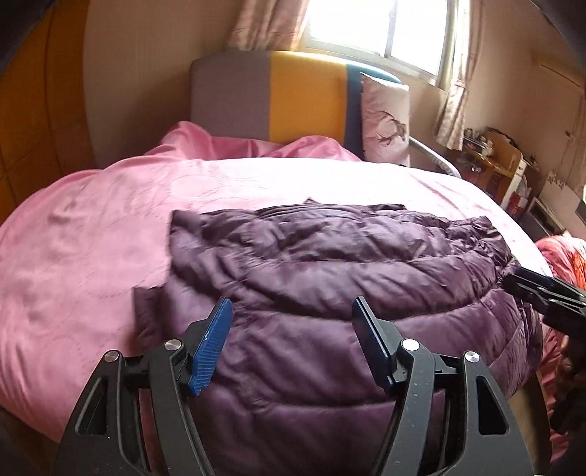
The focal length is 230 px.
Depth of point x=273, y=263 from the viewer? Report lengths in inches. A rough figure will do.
~7 in
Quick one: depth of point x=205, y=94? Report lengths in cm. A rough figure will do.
~81 cm
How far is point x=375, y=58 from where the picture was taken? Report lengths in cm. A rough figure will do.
~107 cm
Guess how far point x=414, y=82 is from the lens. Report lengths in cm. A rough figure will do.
~117 cm
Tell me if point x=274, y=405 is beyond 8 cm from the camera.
Yes
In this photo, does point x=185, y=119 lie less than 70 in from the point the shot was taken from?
Yes
